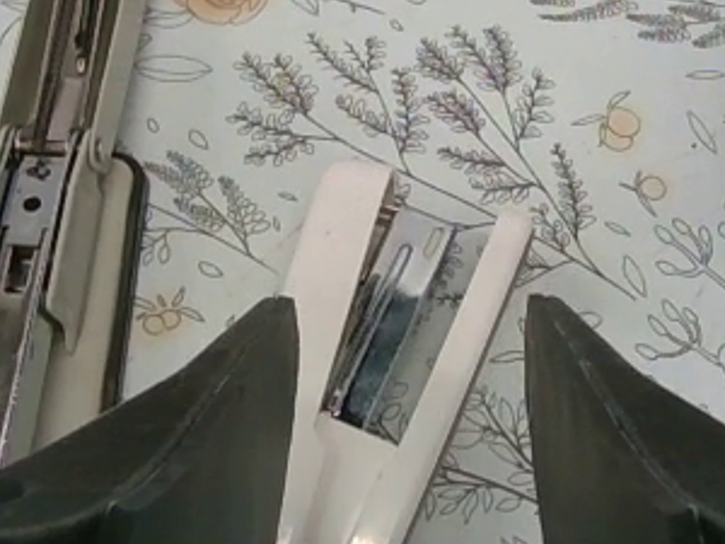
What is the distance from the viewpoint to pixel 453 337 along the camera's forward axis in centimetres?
21.8

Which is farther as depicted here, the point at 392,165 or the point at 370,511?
the point at 392,165

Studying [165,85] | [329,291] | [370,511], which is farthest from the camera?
[165,85]

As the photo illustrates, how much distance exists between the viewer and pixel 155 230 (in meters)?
0.243

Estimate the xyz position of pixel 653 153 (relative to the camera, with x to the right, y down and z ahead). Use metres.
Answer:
(0.078, -0.032, 0.249)

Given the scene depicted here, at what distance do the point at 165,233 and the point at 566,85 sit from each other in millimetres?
114

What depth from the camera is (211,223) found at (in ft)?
0.799

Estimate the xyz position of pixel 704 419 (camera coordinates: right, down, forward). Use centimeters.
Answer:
(3.5, 1.5, 9.5)

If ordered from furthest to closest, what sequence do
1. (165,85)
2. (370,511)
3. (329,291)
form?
(165,85) > (329,291) > (370,511)

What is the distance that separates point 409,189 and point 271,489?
132 mm

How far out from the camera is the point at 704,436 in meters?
0.090

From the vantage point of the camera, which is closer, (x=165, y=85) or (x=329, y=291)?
(x=329, y=291)

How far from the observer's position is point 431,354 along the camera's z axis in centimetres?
23.0

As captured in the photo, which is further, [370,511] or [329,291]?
[329,291]

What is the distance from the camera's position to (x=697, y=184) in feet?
0.807

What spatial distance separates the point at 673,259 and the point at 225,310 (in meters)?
0.113

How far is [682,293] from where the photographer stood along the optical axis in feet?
0.773

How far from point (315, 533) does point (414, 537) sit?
2.6 cm

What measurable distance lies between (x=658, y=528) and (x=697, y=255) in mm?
185

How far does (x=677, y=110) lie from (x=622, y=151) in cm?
2.1

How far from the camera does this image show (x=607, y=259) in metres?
0.239

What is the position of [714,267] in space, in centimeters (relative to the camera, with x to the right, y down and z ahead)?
(9.0, -0.1, 23.8)

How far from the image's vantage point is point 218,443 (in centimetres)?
9.5
